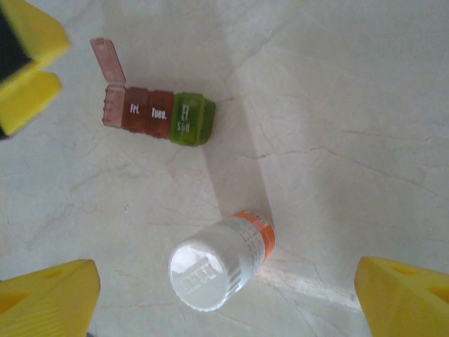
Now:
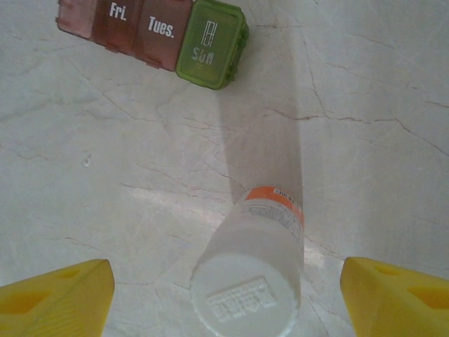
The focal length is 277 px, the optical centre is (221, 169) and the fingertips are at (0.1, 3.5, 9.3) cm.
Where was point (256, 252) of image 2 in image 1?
[202, 242]
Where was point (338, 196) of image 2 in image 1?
[297, 211]
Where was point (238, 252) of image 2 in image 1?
[192, 243]
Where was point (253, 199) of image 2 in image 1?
[225, 218]
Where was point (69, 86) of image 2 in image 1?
[112, 158]
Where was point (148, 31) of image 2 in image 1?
[152, 117]
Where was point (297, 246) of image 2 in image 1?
[239, 241]
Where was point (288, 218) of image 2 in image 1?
[242, 226]
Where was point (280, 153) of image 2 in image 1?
[250, 184]
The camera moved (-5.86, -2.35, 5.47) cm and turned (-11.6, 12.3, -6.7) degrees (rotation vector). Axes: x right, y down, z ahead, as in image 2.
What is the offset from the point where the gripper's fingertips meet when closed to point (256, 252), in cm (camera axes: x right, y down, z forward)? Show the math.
In image 1: (202, 242)
Lens distortion: small
Corrected for the turn = (202, 242) rotated by (11.6, -12.3, 6.7) degrees = (137, 180)
Shift in x = 137 - 256 = -119 px
Pixels from centre = 137 - 221 = -84 px
Depth = (focal length * move right - pixels from centre * move ahead) / shift = (277 * (-5.86) - (-84) * 5.47) / (-119) = (-1623.22 - (-459.48)) / (-119) = -1163.74 / (-119) = 9.8 cm
Right of the camera = (x - centre x) * depth / focal length = (256 - 221) * 9.8 / 277 = 1.2 cm
Down from the camera = (y - centre y) * depth / focal length = (252 - 169) * 9.8 / 277 = 2.9 cm
From the fingertips = (right, down, depth) - fingertips = (1.2, 2.9, 9.8) - (0.1, 3.5, 9.3) = (1.1, -0.6, 0.5) cm
Between the fingers? maybe
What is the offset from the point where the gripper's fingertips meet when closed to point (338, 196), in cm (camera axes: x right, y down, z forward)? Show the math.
In image 1: (297, 211)
Lens distortion: small
Corrected for the turn = (297, 211) rotated by (11.6, -12.3, 6.7) degrees = (233, 159)
Shift in x = 233 - 338 = -105 px
Pixels from centre = 233 - 221 = 12 px
Depth = (focal length * move right - pixels from centre * move ahead) / shift = (277 * (-5.86) - 12 * 5.47) / (-105) = (-1623.22 - 65.64) / (-105) = -1688.86 / (-105) = 16.1 cm
Right of the camera = (x - centre x) * depth / focal length = (338 - 221) * 16.1 / 277 = 6.8 cm
Down from the camera = (y - centre y) * depth / focal length = (196 - 169) * 16.1 / 277 = 1.6 cm
From the fingertips = (right, down, depth) - fingertips = (6.8, 1.6, 16.1) - (0.1, 3.5, 9.3) = (6.7, -1.9, 6.8) cm
Between the fingers? no
